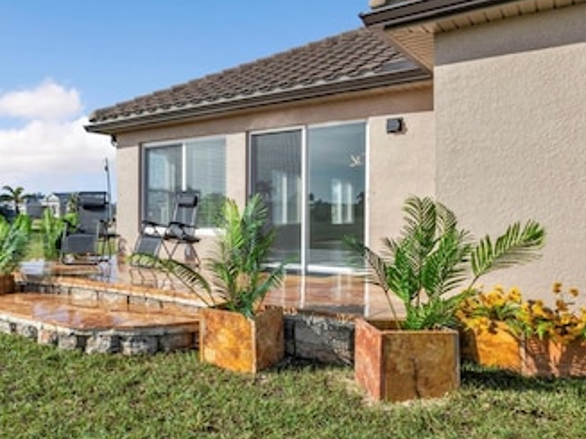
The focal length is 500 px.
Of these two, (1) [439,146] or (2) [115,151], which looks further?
(2) [115,151]

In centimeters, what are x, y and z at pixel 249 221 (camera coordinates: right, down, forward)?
(-49, 2, 525)

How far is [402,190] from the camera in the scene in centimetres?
780

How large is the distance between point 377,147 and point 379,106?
2.04ft

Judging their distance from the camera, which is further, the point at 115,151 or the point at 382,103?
the point at 115,151

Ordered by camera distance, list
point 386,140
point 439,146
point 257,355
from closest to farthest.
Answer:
point 257,355
point 439,146
point 386,140

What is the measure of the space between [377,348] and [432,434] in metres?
0.77

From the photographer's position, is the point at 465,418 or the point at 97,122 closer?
the point at 465,418

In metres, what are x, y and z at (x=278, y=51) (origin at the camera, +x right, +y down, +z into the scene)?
(-0.42, -3.87, 11.55)

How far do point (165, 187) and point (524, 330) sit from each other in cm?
697

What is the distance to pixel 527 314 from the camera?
16.6 feet

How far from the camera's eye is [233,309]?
516cm

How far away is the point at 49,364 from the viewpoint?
481cm

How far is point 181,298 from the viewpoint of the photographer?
6.10 meters

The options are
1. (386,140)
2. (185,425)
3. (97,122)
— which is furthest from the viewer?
(97,122)

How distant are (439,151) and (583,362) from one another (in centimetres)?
234

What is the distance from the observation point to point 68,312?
5.86 metres

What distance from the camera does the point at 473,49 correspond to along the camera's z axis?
5674mm

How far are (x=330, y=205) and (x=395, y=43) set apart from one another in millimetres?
2969

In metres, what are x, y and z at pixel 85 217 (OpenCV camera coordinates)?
(-4.66, -0.04, 10.39)

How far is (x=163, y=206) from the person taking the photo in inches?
393

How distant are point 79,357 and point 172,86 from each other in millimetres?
7571

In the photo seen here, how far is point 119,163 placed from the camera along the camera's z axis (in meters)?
10.4
